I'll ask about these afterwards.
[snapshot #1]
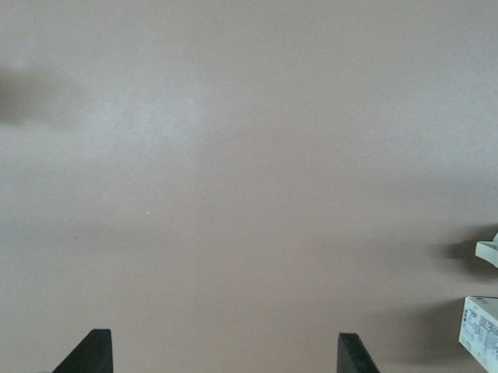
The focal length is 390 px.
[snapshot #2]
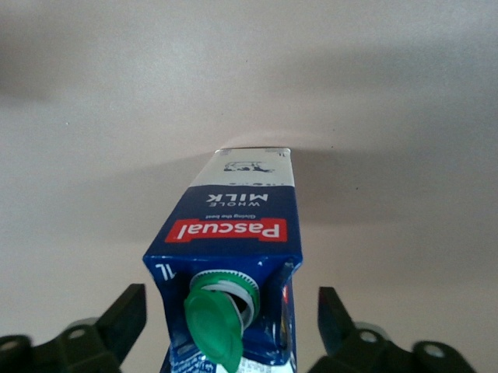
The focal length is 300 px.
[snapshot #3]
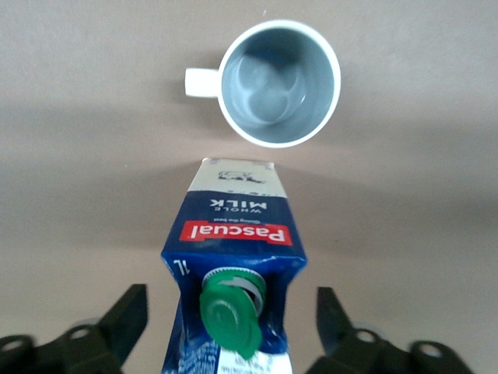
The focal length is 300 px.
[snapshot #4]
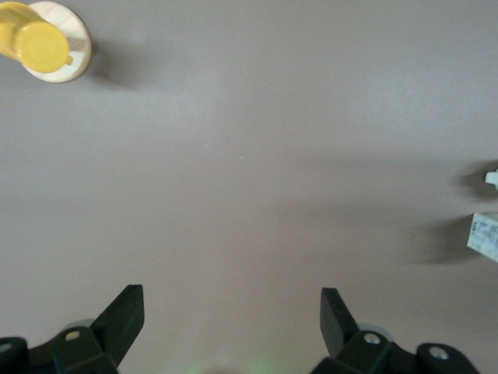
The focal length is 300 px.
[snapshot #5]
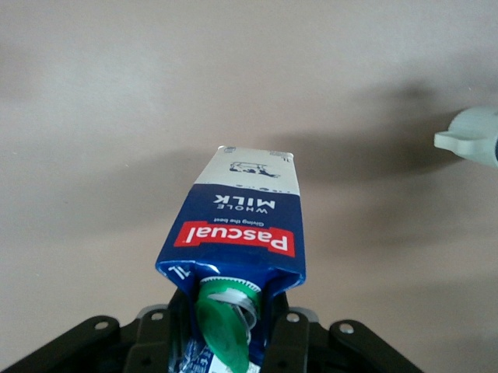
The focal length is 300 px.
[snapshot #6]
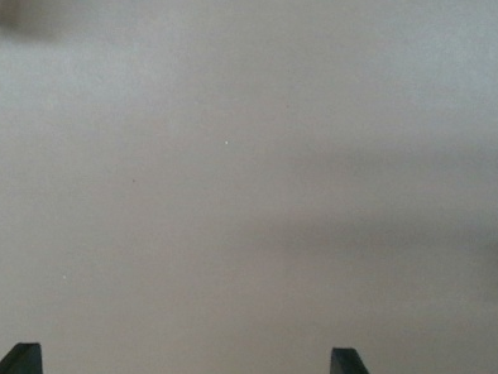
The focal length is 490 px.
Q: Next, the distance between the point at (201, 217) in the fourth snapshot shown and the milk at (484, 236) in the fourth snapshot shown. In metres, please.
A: The real-world distance between the point at (201, 217) in the fourth snapshot shown and the milk at (484, 236) in the fourth snapshot shown is approximately 0.544 meters.
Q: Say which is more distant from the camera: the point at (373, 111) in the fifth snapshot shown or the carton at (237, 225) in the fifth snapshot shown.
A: Of the point at (373, 111) in the fifth snapshot shown and the carton at (237, 225) in the fifth snapshot shown, the camera is farther from the point at (373, 111) in the fifth snapshot shown.
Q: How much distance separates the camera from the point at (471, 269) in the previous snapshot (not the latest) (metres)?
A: Seen from the camera, the point at (471, 269) in the previous snapshot (not the latest) lies at a depth of 0.530 meters.
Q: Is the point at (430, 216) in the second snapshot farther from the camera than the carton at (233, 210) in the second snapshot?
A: Yes.
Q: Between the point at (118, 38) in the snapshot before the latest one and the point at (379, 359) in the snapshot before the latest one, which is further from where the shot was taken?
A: Between the point at (379, 359) in the snapshot before the latest one and the point at (118, 38) in the snapshot before the latest one, the one lying at greater depth is the point at (118, 38) in the snapshot before the latest one.
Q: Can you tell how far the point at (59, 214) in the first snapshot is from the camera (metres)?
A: The point at (59, 214) in the first snapshot sits 0.580 meters from the camera.
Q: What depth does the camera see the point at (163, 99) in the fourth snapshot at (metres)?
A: The point at (163, 99) in the fourth snapshot lies at roughly 0.555 meters from the camera.
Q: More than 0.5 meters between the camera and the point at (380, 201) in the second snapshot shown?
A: No.
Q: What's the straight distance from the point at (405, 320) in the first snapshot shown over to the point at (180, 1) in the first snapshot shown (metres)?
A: The point at (405, 320) in the first snapshot shown and the point at (180, 1) in the first snapshot shown are 0.551 meters apart.
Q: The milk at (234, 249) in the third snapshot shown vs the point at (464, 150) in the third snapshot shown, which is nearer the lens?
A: Of the milk at (234, 249) in the third snapshot shown and the point at (464, 150) in the third snapshot shown, the lower depth value goes to the milk at (234, 249) in the third snapshot shown.
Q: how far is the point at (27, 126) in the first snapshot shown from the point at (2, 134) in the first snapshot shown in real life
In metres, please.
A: The distance from the point at (2, 134) in the first snapshot shown to the point at (27, 126) in the first snapshot shown is 0.042 meters.
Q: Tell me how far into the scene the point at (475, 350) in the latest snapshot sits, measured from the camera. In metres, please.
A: The point at (475, 350) in the latest snapshot appears at a camera distance of 0.666 meters.
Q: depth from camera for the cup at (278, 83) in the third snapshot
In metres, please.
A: Seen from the camera, the cup at (278, 83) in the third snapshot lies at a depth of 0.293 meters.
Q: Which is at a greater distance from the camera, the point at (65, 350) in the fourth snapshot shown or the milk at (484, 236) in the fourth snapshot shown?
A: For the point at (65, 350) in the fourth snapshot shown versus the milk at (484, 236) in the fourth snapshot shown, the deeper object is the milk at (484, 236) in the fourth snapshot shown.
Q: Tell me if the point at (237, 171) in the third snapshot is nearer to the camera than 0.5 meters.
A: Yes.
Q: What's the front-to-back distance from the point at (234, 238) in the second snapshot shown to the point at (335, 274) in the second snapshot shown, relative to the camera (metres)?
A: Measured from the camera, the point at (335, 274) in the second snapshot shown sits behind the point at (234, 238) in the second snapshot shown by 0.216 meters.
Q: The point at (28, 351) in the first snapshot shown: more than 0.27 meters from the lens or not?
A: Yes.
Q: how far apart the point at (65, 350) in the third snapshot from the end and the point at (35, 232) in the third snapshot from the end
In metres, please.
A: The distance from the point at (65, 350) in the third snapshot from the end to the point at (35, 232) in the third snapshot from the end is 0.640 meters.
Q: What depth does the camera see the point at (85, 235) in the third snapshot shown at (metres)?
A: Relative to the camera, the point at (85, 235) in the third snapshot shown sits at a depth of 0.342 meters.
